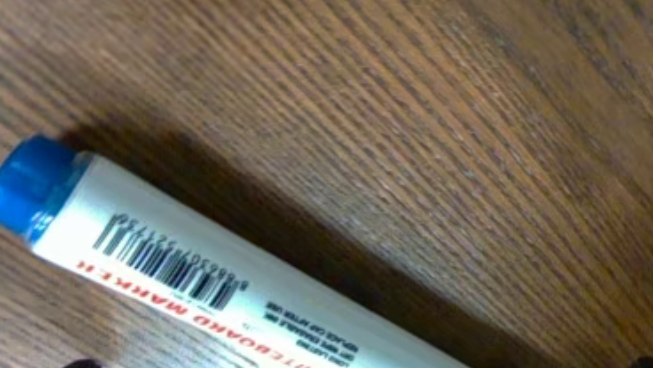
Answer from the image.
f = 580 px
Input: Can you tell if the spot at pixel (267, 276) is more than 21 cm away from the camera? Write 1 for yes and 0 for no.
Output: 0
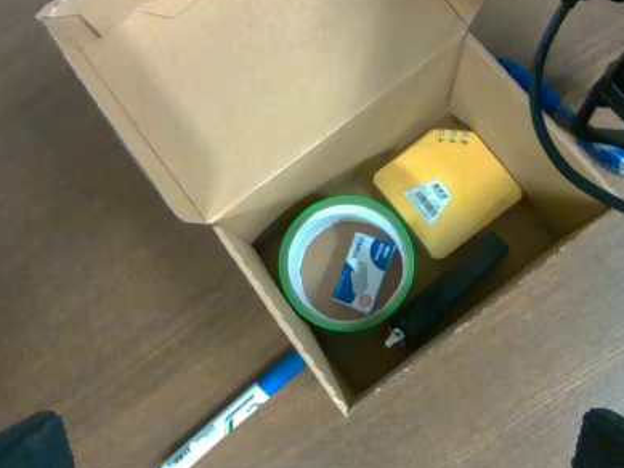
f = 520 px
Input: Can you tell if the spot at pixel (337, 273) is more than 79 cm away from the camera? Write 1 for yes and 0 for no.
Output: 0
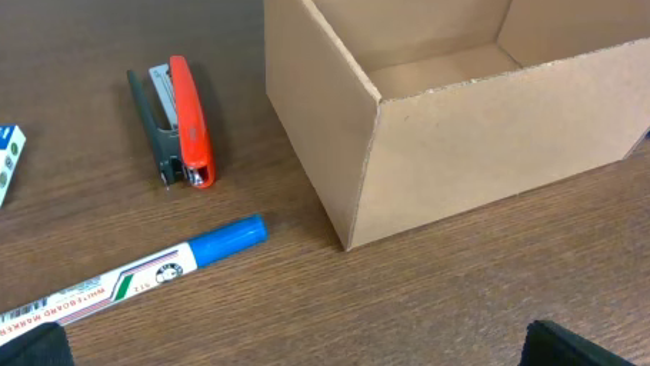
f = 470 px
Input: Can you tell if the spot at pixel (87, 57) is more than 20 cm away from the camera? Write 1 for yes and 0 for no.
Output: 1
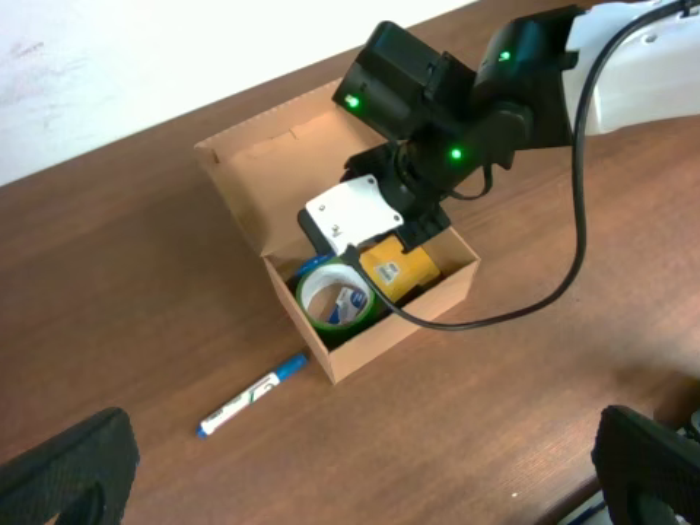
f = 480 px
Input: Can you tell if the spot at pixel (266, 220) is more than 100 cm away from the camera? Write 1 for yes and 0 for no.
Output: 0
